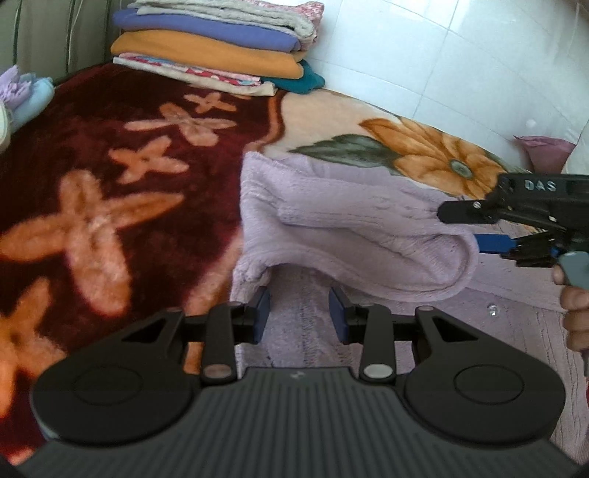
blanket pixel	(110, 205)
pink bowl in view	No.
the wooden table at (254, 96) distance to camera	No wooden table in view.
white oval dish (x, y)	Can't see any white oval dish.
